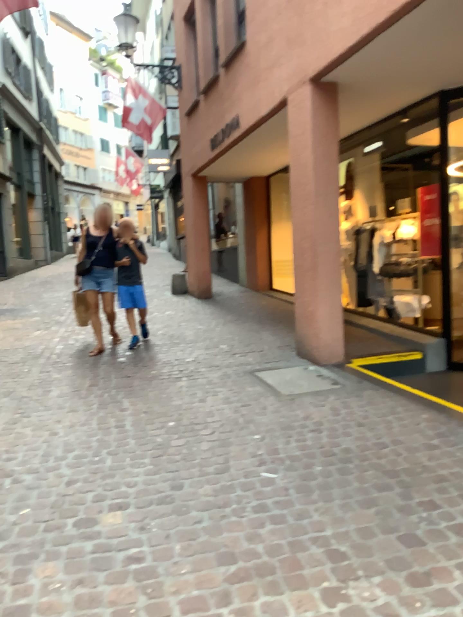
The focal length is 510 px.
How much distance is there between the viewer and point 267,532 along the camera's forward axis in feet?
7.28

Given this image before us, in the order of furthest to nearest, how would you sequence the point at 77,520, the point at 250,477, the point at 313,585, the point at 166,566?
the point at 250,477 > the point at 77,520 > the point at 166,566 > the point at 313,585

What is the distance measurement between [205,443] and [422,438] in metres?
1.32

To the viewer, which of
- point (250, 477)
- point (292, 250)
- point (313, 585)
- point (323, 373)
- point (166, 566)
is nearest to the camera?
point (313, 585)

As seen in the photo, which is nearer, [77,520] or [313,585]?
[313,585]

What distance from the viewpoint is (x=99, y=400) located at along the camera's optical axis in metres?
4.05

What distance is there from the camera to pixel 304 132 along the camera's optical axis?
4730 millimetres

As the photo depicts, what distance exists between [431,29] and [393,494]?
312 cm

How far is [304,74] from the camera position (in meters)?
4.55

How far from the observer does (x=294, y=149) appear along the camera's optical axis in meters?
4.84

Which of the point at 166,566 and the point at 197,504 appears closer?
the point at 166,566

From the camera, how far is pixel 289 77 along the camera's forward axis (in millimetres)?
4902

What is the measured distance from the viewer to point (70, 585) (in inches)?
75.9

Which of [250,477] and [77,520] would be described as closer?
[77,520]

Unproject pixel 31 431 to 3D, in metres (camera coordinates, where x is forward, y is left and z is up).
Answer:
(3.47, 1.36, -0.89)

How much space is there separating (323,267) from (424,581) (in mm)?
3224

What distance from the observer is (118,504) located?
98.6 inches

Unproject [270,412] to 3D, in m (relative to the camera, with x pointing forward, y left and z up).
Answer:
(3.66, -0.29, -0.80)

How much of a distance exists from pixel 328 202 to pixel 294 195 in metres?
0.32

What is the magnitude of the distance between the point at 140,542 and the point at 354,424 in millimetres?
1707

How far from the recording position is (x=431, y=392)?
4.58 meters

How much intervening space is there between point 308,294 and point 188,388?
4.93 feet

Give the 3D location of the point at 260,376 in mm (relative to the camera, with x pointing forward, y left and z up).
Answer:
(4562, -270, -669)
